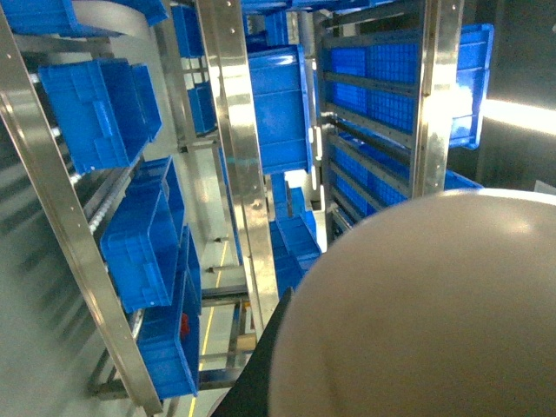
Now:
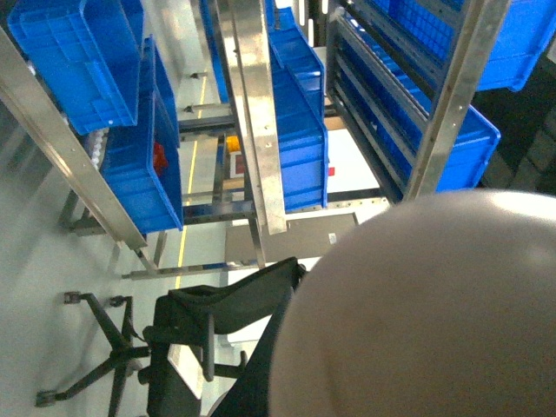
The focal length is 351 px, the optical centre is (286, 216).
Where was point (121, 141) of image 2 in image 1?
[156, 314]
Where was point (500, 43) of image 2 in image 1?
hidden
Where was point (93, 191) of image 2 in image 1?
[127, 359]
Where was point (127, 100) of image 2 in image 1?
[166, 285]
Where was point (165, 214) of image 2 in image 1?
[183, 380]
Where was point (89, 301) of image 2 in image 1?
out of view
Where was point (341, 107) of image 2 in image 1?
hidden
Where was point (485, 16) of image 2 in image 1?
hidden
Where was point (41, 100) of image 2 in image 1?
[107, 291]
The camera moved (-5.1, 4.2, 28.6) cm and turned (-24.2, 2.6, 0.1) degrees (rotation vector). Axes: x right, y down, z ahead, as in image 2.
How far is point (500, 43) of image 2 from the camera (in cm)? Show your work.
Same point in image 1: hidden, so can't triangulate
Depth by eye: about 85.9 cm
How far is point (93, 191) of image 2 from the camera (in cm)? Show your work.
Same point in image 1: (127, 359)
Lens distortion: small
Corrected for the turn = (127, 359) rotated by (24.2, -2.6, -0.1) degrees = (120, 205)
Shift in x = 120 - 93 = 27 px
Pixels from centre = 120 - 286 = -166 px
Depth = (focal length * move right - pixels from centre * move ahead) / shift = (351 * (-5.1) - (-166) * 28.6) / 27 = (-1790.1 - (-4747.6)) / 27 = 2957.5 / 27 = 109.5 cm
